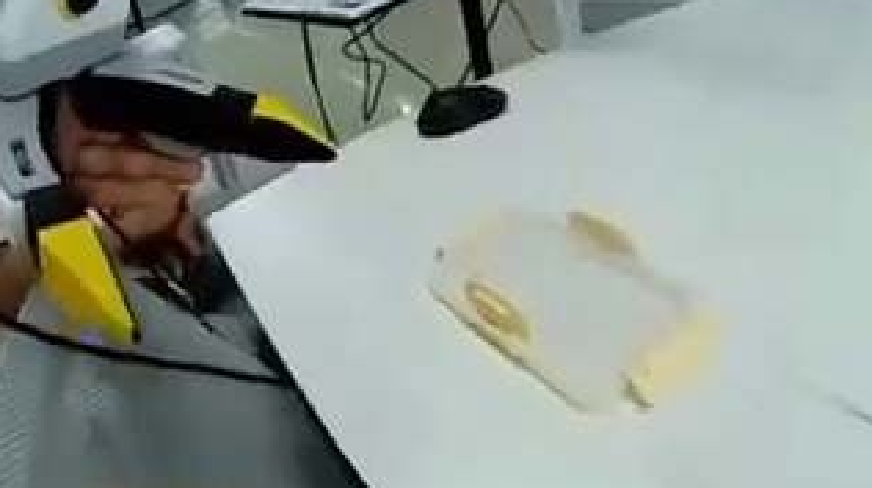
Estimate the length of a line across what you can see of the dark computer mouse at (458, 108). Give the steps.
True size ≈ 9.8 cm
Edge pixels: (418, 119), (506, 97)
Size in the image = √((506 - 418)² + (119 - 97)²) = 91 px
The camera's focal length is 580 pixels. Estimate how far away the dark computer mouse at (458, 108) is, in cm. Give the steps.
Depth = focal length × true size / size in the image = 580 × 9.8 / 91 = 62.5 cm
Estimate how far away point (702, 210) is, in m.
0.43
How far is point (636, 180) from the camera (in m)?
0.48
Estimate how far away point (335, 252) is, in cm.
45.8
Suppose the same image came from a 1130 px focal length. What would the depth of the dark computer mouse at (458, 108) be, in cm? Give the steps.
Depth = focal length × true size / size in the image = 1130 × 9.8 / 91 = 121.7 cm
